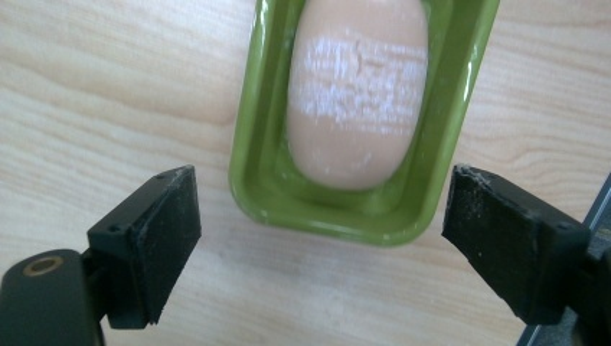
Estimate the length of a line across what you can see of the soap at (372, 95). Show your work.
True span ≈ 5.1 cm
Edges: (288, 95), (421, 95)
Span in pixels = 421 - 288 = 133 px
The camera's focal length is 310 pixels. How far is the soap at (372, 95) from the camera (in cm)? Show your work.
Distance = focal length × true span / span in pixels = 310 × 5.1 / 133 = 11.9 cm
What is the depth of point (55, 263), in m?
0.06
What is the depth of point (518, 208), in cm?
7.1
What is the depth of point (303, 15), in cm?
11.9
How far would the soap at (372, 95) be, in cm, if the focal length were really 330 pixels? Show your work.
Distance = focal length × true span / span in pixels = 330 × 5.1 / 133 = 12.7 cm
